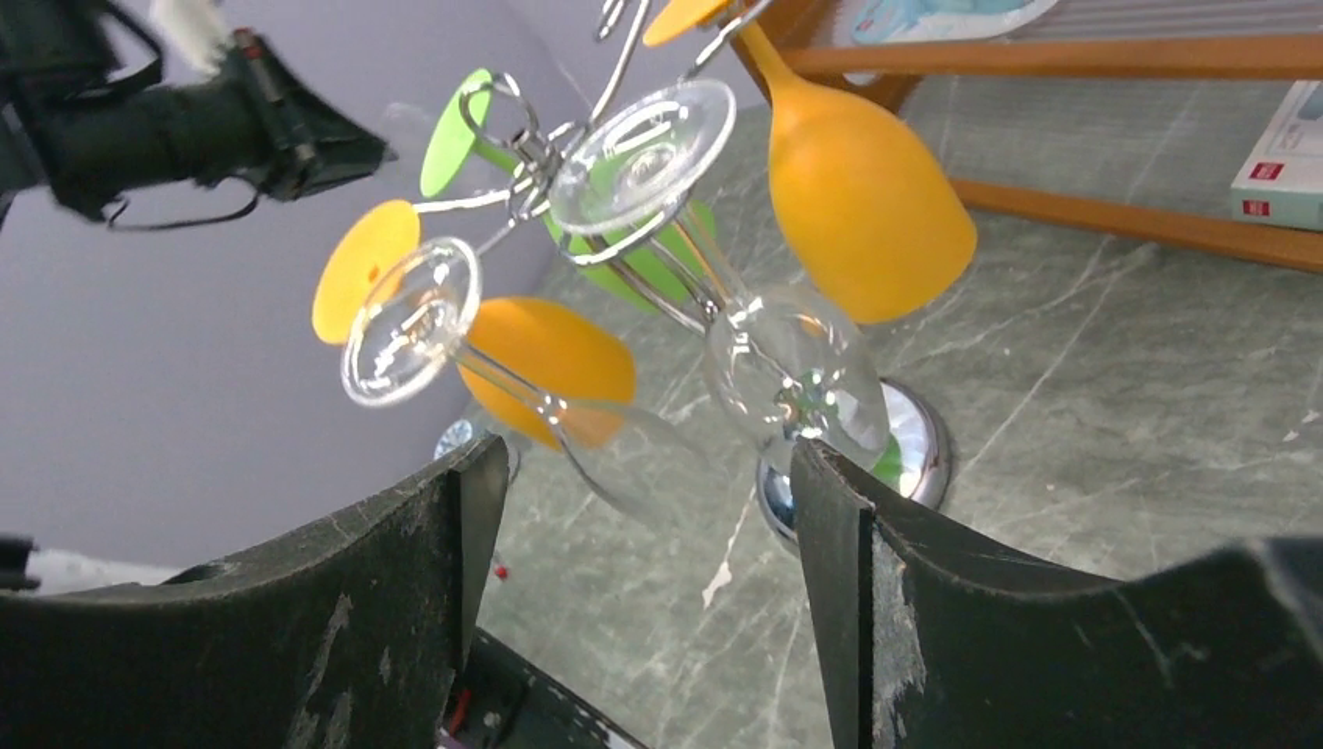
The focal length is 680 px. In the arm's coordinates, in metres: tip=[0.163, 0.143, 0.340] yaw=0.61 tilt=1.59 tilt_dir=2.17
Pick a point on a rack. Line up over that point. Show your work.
Rack: at (1169, 39)
Where the gripper would land: below the image
Gap right in the image ≈ 0.199 m
Gap up in the image ≈ 0.274 m
Image right, in the arm's axes = (cos(yaw), sin(yaw)) = (cos(0.61), sin(0.61)) = (0.820, 0.573)
Image up, in the arm's axes = (-sin(yaw), cos(yaw)) = (-0.573, 0.820)
Move = gap right × image right + gap up × image up = 0.199 × (0.820, 0.573) + 0.274 × (-0.573, 0.820) = (0.006, 0.339) m
Target = tip + move = (0.163, 0.143) + (0.006, 0.339) = (0.169, 0.482) m
Length of the move = √(0.006² + 0.339²) = 0.339 m
Lined up before the move (within 0.02 m)? 0.339 ≥ 0.02, so no
